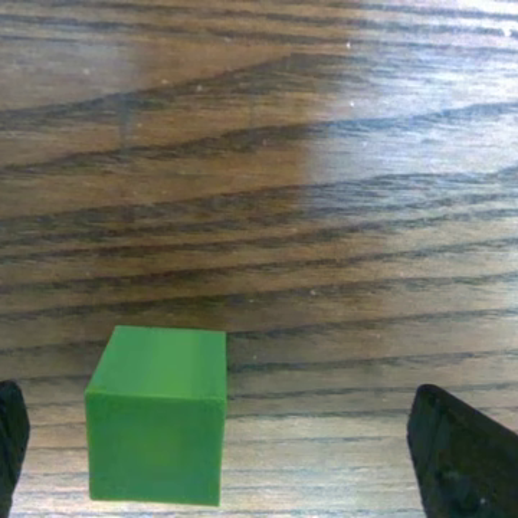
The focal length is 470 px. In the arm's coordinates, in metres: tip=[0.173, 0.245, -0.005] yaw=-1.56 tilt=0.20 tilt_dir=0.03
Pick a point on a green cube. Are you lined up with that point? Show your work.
Green cube: at (156, 415)
Where the gripper would land: (220, 408)
Error right in the image: about -0.012 m
Error up in the image: about 0.007 m
Image right, in the arm's axes = (cos(yaw), sin(yaw)) = (cos(-1.56), sin(-1.56)) = (0.011, -1.000)
Image up, in the arm's axes = (-sin(yaw), cos(yaw)) = (1.000, 0.011)
Move = error right * image right + error up * image up = -0.012 * (0.011, -1.000) + 0.007 * (1.000, 0.011) = (0.007, 0.012) m
New position = tip + move = (0.173, 0.245) + (0.007, 0.012) = (0.180, 0.257) m
Length of the move = sqrt(0.007^2 + 0.012^2) = 0.014 m
Lined up (within 0.02 m)? 0.014 < 0.02, so yes
